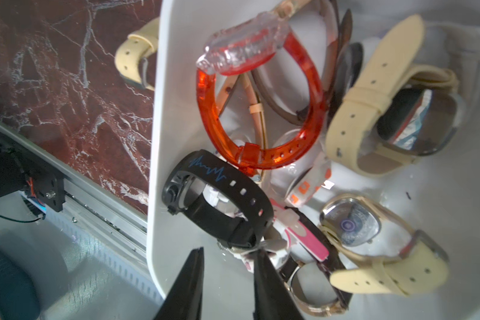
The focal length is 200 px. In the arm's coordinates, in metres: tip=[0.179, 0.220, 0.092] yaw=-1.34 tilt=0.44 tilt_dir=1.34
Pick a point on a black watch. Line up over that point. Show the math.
Black watch: pixel (214, 171)
Spot straight below the gripper: (261, 191)
Error right in the picture ~ -0.020 m
Error up in the picture ~ 0.027 m
Picture right, in the arm's axes = (cos(yaw), sin(yaw)) = (cos(-1.34), sin(-1.34)) = (0.229, -0.973)
Picture up, in the arm's axes = (-sin(yaw), cos(yaw)) = (0.973, 0.229)
Move = error right * picture right + error up * picture up = -0.020 * (0.229, -0.973) + 0.027 * (0.973, 0.229) = (0.022, 0.026) m
New position = tip + move = (0.179, 0.220) + (0.022, 0.026) = (0.201, 0.246) m
Length of the move = sqrt(0.022**2 + 0.026**2) = 0.034 m
Lined up before moving (within 0.02 m)? 0.034 >= 0.02, so no
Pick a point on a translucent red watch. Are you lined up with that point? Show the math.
Translucent red watch: pixel (311, 98)
Spot straight below the gripper: (261, 191)
Error right in the picture ~ 0.028 m
Error up in the picture ~ 0.068 m
Picture right, in the arm's axes = (cos(yaw), sin(yaw)) = (cos(-1.34), sin(-1.34)) = (0.229, -0.973)
Picture up, in the arm's axes = (-sin(yaw), cos(yaw)) = (0.973, 0.229)
Move = error right * picture right + error up * picture up = 0.028 * (0.229, -0.973) + 0.068 * (0.973, 0.229) = (0.073, -0.012) m
New position = tip + move = (0.179, 0.220) + (0.073, -0.012) = (0.252, 0.208) m
Length of the move = sqrt(0.073**2 + (-0.012)**2) = 0.074 m
Lined up (within 0.02 m)? 0.074 >= 0.02, so no
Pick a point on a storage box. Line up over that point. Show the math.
Storage box: pixel (158, 123)
Spot straight below the gripper: (261, 191)
Error right in the picture ~ -0.050 m
Error up in the picture ~ 0.054 m
Picture right, in the arm's axes = (cos(yaw), sin(yaw)) = (cos(-1.34), sin(-1.34)) = (0.229, -0.973)
Picture up, in the arm's axes = (-sin(yaw), cos(yaw)) = (0.973, 0.229)
Move = error right * picture right + error up * picture up = -0.050 * (0.229, -0.973) + 0.054 * (0.973, 0.229) = (0.041, 0.061) m
New position = tip + move = (0.179, 0.220) + (0.041, 0.061) = (0.220, 0.281) m
Length of the move = sqrt(0.041**2 + 0.061**2) = 0.073 m
Lined up before moving (within 0.02 m)? 0.073 >= 0.02, so no
